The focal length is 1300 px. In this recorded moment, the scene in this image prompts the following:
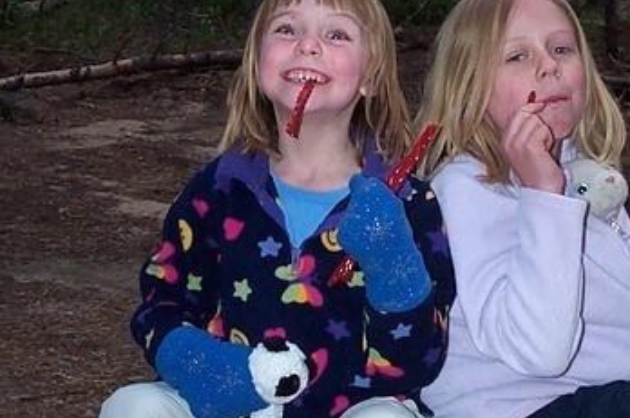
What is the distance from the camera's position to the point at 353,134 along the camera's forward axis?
2.68m

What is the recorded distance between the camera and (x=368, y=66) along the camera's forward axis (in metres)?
2.58

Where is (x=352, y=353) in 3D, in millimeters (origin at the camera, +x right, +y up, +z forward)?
(71, -271, 2460)

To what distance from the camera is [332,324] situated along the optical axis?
96.7 inches

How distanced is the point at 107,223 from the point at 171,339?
3.92 metres

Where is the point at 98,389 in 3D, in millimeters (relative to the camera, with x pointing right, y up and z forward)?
(-681, -572, 4234)

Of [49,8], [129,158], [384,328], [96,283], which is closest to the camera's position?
[384,328]

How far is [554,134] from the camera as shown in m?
2.55

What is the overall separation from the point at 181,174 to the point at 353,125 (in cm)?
482

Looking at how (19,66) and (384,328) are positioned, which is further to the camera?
(19,66)

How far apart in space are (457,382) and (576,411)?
240mm

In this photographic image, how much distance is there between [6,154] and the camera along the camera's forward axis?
765 cm

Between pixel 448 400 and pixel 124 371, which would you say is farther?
pixel 124 371

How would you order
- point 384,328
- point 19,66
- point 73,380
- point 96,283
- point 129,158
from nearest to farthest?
point 384,328 < point 73,380 < point 96,283 < point 129,158 < point 19,66

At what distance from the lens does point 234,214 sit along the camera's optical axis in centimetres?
252

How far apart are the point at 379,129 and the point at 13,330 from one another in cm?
248

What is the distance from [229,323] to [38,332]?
7.76 feet

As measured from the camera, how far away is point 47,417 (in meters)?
4.00

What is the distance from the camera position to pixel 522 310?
231cm

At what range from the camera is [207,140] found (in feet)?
27.9

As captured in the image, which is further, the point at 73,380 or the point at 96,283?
the point at 96,283

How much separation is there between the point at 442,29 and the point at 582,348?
72cm

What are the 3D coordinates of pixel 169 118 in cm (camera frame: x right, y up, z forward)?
(-101, 63, 922)
